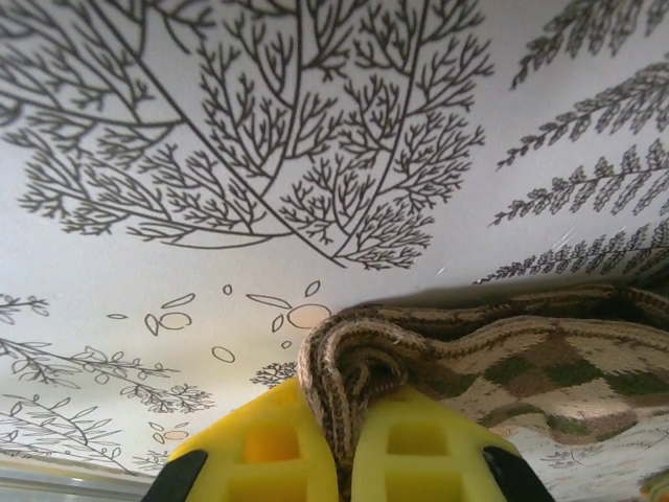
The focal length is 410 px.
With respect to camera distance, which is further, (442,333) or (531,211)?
(442,333)

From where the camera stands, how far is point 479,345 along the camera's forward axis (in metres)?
0.085

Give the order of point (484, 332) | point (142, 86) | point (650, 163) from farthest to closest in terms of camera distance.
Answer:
point (484, 332), point (650, 163), point (142, 86)

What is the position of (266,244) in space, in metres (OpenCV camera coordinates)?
(-0.011, -0.001, 0.065)

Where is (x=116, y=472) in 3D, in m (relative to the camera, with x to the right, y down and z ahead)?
(-0.077, 0.077, 0.141)

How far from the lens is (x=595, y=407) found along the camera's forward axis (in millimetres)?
99

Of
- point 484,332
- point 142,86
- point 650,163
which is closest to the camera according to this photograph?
point 142,86

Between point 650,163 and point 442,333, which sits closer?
point 650,163

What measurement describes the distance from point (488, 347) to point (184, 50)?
77 millimetres

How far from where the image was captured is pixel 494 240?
0.073 meters

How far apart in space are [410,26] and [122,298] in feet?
0.201

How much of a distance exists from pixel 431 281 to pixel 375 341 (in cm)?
1.6

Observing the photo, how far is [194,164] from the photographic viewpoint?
52 mm

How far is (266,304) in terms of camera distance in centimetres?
7.7

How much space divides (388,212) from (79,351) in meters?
0.067

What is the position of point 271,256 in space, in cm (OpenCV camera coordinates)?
(-1.1, 0.1, 6.7)

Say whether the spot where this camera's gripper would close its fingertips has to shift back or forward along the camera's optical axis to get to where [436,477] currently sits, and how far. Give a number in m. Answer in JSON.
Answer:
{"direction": "back", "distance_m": 0.035}

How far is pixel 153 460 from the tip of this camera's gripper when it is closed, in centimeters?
8.7

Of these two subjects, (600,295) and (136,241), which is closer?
(136,241)

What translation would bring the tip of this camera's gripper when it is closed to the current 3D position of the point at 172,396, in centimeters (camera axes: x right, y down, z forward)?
(-4.3, 0.2, 0.8)

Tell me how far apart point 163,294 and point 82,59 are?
0.041 m

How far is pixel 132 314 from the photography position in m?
0.074

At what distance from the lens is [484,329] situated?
0.281 feet

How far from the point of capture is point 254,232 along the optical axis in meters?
0.063

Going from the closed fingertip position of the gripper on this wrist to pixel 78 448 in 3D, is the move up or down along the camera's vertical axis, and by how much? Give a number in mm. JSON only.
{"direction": "down", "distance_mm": 24}

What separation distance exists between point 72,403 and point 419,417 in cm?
8.2

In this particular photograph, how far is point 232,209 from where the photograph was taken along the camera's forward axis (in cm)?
5.8
